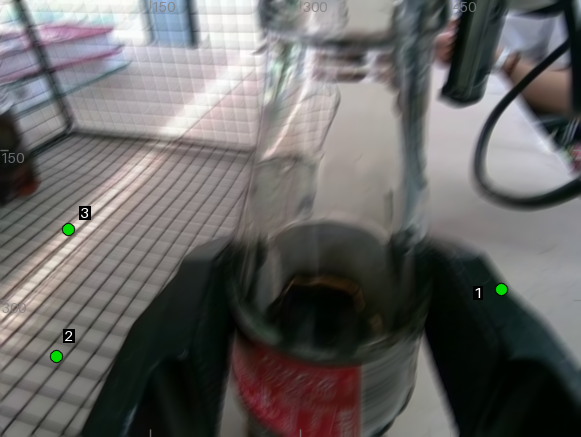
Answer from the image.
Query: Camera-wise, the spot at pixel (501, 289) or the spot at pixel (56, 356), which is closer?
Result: The spot at pixel (501, 289)
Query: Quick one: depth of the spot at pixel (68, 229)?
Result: About 25.2cm
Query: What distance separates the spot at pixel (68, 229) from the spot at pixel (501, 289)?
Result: About 26.9cm
